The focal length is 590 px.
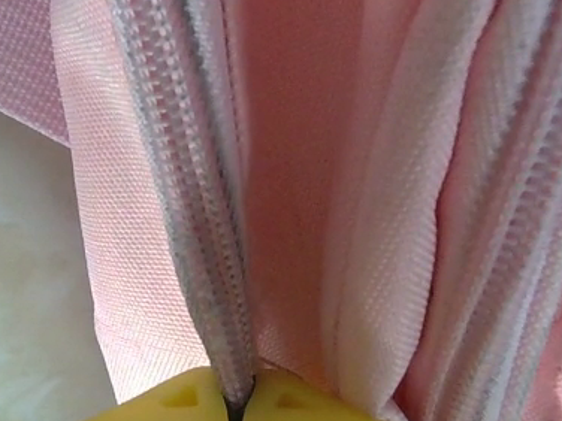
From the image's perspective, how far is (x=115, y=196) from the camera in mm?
101

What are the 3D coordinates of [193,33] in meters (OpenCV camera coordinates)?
(-0.010, -0.020, 0.066)

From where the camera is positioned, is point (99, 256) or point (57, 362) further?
point (57, 362)

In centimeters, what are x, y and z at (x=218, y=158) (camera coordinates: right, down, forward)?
(-0.8, -0.6, 7.2)

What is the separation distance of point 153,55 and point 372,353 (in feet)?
0.160

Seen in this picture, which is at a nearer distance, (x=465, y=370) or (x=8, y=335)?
(x=465, y=370)

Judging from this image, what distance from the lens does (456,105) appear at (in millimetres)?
70

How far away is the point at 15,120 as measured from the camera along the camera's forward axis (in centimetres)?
12.9

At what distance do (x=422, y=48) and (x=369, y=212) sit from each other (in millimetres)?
21

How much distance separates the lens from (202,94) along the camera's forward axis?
0.224 ft

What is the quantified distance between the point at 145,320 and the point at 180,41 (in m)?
0.061

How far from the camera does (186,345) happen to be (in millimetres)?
106

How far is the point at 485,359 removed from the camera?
3.30 inches

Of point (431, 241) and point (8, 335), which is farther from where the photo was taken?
point (8, 335)

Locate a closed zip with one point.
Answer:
[198,245]

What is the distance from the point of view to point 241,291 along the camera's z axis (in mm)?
80

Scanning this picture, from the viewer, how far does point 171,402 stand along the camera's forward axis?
7.9cm

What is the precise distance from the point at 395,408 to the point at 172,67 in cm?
6.0
